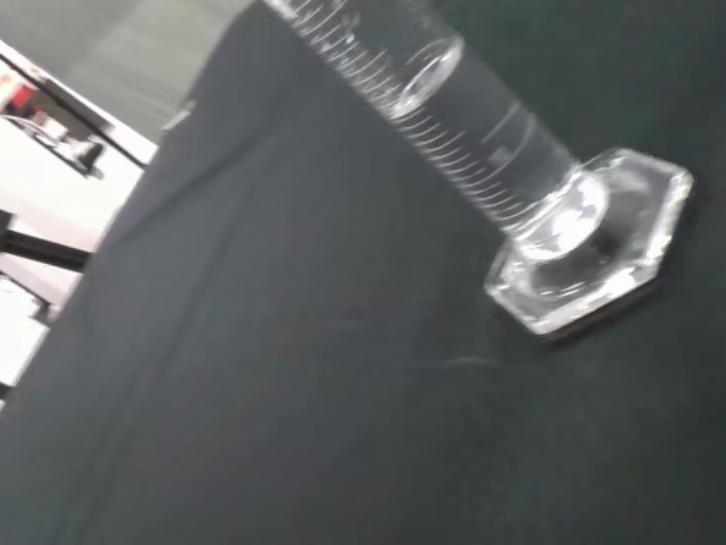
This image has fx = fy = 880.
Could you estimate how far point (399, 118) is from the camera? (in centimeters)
21.8 cm
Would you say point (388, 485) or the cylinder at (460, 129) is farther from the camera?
Point (388, 485)
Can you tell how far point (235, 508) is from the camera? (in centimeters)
30.5 cm
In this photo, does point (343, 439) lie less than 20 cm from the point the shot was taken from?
No
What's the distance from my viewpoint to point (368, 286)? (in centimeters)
33.2 cm
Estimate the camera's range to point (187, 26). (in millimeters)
1819 mm
